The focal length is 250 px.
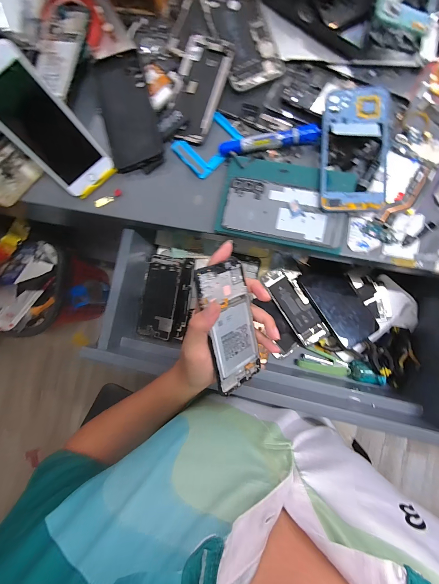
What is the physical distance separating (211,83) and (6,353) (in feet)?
4.29

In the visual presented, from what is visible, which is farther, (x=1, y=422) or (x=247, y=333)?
(x=1, y=422)

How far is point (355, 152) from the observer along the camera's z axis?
0.34 meters

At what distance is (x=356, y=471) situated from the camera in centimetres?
25.7

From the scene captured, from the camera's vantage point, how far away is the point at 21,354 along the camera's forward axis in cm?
109.2

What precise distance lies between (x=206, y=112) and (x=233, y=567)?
1.548 feet

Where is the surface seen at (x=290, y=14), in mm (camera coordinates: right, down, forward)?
(98, -382, 349)

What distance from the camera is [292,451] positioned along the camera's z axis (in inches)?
10.28

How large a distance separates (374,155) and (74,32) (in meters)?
0.46

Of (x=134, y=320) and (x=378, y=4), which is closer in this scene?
(x=378, y=4)

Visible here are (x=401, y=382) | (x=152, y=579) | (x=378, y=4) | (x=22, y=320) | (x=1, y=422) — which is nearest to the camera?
(x=152, y=579)

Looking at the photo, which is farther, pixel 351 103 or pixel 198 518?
pixel 351 103

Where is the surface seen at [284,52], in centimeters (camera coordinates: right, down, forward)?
(9.1, -33.3, 35.3)

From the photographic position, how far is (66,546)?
6.85 inches

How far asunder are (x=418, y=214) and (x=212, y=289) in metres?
0.29

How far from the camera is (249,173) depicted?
341mm

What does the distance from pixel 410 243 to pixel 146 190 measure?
1.198ft

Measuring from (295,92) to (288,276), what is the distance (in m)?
0.28

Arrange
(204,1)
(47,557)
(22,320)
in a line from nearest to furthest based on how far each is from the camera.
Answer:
(47,557) < (204,1) < (22,320)

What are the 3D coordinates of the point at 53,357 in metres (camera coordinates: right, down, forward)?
(-0.729, 0.290, 1.118)

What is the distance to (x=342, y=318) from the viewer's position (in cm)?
45.1

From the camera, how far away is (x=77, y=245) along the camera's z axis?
0.87 m

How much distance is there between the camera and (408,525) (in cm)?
21.5
